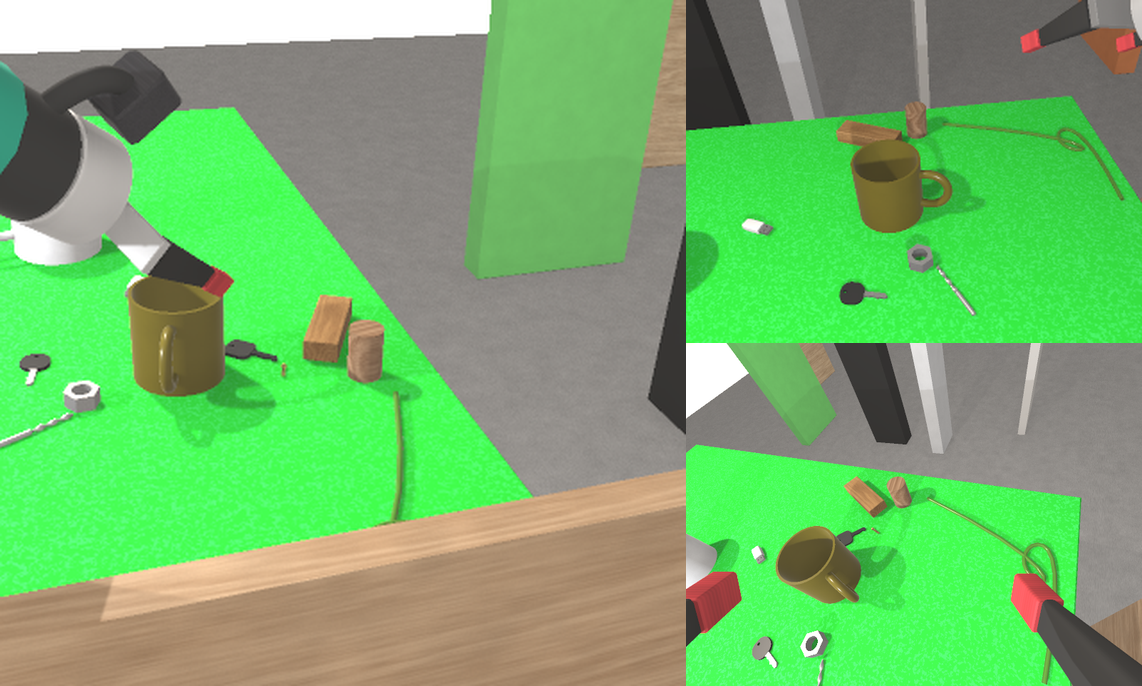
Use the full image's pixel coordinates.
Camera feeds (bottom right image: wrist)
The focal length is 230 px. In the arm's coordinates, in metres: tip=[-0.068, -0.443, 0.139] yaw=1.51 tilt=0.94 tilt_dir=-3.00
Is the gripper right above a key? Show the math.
Key: at (849, 536)
Where the gripper would land if lowered straight down: (944, 650)
Gap right in the picture ≈ -0.140 m
Gap up in the picture ≈ 0.166 m
Picture right, in the arm's axes = (cos(yaw), sin(yaw)) = (cos(1.51), sin(1.51)) = (0.061, 0.998)
Picture up, in the arm's axes = (-sin(yaw), cos(yaw)) = (-0.998, 0.061)
Move = gap right × picture right + gap up × picture up = -0.140 × (0.061, 0.998) + 0.166 × (-0.998, 0.061) = (-0.174, -0.130) m
Goal = tip + move = (-0.068, -0.443) + (-0.174, -0.130) = (-0.242, -0.573) m
Length of the move = √((-0.174)² + (-0.130)²) = 0.217 m
Lined up (within 0.02 m)? 0.217 ≥ 0.02, so no
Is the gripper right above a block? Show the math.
Block: at (866, 497)
Where the gripper would land if lowered straight down: (944, 650)
Gap right in the picture ≈ -0.112 m
Gap up in the picture ≈ 0.231 m
Picture right, in the arm's axes = (cos(yaw), sin(yaw)) = (cos(1.51), sin(1.51)) = (0.061, 0.998)
Picture up, in the arm's axes = (-sin(yaw), cos(yaw)) = (-0.998, 0.061)
Move = gap right × picture right + gap up × picture up = -0.112 × (0.061, 0.998) + 0.231 × (-0.998, 0.061) = (-0.237, -0.098) m
Goal = tip + move = (-0.068, -0.443) + (-0.237, -0.098) = (-0.305, -0.541) m
Length of the move = √((-0.237)² + (-0.098)²) = 0.256 m
Lined up (within 0.02 m)? 0.256 ≥ 0.02, so no
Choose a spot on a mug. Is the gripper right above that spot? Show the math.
Mug: at (812, 558)
Where the gripper would land if lowered straight down: (944, 650)
Gap right in the picture ≈ -0.182 m
Gap up in the picture ≈ 0.121 m
Picture right, in the arm's axes = (cos(yaw), sin(yaw)) = (cos(1.51), sin(1.51)) = (0.061, 0.998)
Picture up, in the arm's axes = (-sin(yaw), cos(yaw)) = (-0.998, 0.061)
Move = gap right × picture right + gap up × picture up = -0.182 × (0.061, 0.998) + 0.121 × (-0.998, 0.061) = (-0.132, -0.174) m
Goal = tip + move = (-0.068, -0.443) + (-0.132, -0.174) = (-0.200, -0.617) m
Length of the move = √((-0.132)² + (-0.174)²) = 0.218 m
Lined up (within 0.02 m)? 0.218 ≥ 0.02, so no
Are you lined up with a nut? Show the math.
Nut: at (809, 643)
Where the gripper would land if lowered straight down: (944, 650)
Gap right in the picture ≈ -0.168 m
Gap up in the picture ≈ 0.013 m
Picture right, in the arm's axes = (cos(yaw), sin(yaw)) = (cos(1.51), sin(1.51)) = (0.061, 0.998)
Picture up, in the arm's axes = (-sin(yaw), cos(yaw)) = (-0.998, 0.061)
Move = gap right × picture right + gap up × picture up = -0.168 × (0.061, 0.998) + 0.013 × (-0.998, 0.061) = (-0.023, -0.167) m
Goal = tip + move = (-0.068, -0.443) + (-0.023, -0.167) = (-0.091, -0.610) m
Length of the move = √((-0.023)² + (-0.167)²) = 0.169 m
Lined up (within 0.02 m)? 0.169 ≥ 0.02, so no
